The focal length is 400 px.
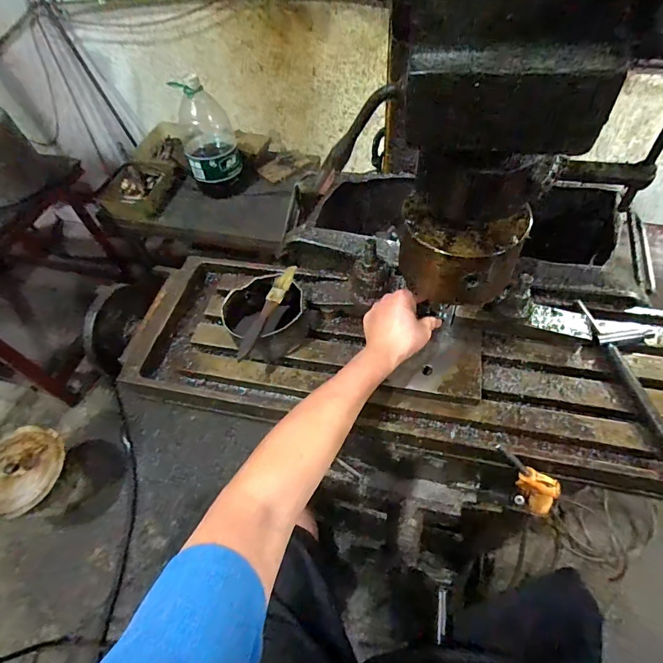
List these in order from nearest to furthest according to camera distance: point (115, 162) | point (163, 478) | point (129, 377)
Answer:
point (129, 377) < point (163, 478) < point (115, 162)

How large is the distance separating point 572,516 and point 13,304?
2.302 meters

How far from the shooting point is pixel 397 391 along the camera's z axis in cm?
50.1

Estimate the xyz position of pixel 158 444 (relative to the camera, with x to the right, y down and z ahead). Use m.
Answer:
(-0.605, 0.396, 1.407)

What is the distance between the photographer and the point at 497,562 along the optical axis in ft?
3.305

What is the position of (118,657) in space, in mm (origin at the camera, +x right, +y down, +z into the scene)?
(-111, 170, 211)

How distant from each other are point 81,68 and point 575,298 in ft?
6.935

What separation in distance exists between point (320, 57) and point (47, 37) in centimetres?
112.4

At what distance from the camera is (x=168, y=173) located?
1559mm

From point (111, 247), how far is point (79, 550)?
1.215 metres

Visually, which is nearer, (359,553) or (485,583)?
(485,583)

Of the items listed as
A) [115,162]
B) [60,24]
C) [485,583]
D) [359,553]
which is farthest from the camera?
[115,162]

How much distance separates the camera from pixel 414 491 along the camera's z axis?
602 mm

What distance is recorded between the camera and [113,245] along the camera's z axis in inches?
71.19

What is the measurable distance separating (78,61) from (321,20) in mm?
1110

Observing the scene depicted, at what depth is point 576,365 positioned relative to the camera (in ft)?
1.680

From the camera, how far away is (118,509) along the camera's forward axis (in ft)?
4.319

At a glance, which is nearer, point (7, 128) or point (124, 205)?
point (7, 128)

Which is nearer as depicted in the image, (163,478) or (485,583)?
(485,583)

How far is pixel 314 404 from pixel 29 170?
137.1cm

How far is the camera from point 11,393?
1.768 meters

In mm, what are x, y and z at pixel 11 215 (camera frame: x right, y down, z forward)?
(-1033, -373, 1301)

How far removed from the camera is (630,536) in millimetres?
1158
